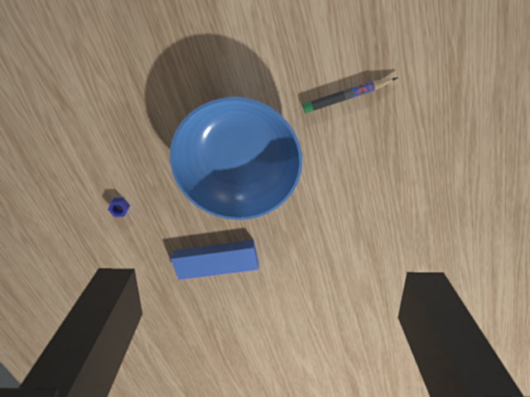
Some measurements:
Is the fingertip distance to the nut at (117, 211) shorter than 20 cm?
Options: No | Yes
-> No
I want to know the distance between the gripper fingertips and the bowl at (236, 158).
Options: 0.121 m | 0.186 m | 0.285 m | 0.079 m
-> 0.285 m
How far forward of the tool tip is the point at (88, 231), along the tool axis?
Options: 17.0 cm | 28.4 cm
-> 28.4 cm
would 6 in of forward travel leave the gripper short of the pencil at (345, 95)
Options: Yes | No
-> Yes
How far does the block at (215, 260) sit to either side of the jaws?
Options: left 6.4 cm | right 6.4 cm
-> left 6.4 cm
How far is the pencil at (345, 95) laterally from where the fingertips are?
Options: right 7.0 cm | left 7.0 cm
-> right 7.0 cm
